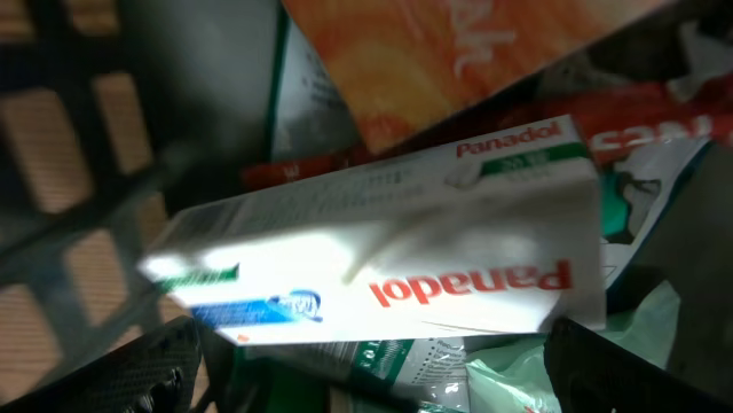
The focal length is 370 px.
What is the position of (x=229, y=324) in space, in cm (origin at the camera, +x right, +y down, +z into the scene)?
(-4.3, 3.5, 11.2)

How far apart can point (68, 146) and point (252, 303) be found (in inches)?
2.31

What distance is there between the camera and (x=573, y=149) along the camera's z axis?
3.03 inches

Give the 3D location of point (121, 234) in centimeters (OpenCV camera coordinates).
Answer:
(-7.0, 0.8, 10.4)

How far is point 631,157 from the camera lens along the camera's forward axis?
0.108 m

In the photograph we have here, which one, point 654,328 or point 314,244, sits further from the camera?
point 654,328

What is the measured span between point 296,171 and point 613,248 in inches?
4.27

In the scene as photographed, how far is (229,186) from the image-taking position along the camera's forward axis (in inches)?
5.06

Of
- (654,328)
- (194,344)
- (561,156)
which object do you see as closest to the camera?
(561,156)

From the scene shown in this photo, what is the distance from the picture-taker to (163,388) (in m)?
0.083

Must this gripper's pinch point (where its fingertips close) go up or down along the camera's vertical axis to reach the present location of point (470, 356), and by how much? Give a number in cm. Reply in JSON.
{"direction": "down", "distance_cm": 2.6}

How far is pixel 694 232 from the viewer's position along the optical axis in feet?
0.418

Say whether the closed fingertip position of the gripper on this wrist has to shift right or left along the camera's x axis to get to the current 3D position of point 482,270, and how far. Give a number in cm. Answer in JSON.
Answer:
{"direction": "right", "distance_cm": 2.7}

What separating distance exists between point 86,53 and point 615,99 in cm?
13.2

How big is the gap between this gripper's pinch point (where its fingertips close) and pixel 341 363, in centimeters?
7.3

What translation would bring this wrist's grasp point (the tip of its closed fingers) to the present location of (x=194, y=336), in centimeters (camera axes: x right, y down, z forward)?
(-4.5, 0.0, 0.2)

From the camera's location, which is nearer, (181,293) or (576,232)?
(576,232)

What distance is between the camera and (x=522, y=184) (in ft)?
0.247

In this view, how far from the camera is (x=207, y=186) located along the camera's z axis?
12.8 centimetres

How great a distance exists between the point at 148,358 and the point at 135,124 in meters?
0.064

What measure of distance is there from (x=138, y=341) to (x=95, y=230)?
0.036 m

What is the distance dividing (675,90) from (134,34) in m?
0.143

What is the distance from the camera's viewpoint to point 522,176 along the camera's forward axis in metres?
0.077

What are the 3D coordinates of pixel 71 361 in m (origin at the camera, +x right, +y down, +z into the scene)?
(-0.075, 0.039, 0.092)

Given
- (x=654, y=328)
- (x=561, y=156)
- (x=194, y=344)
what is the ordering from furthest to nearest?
(x=654, y=328) > (x=194, y=344) > (x=561, y=156)

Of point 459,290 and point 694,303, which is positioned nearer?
point 459,290

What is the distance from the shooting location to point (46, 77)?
7.9 cm
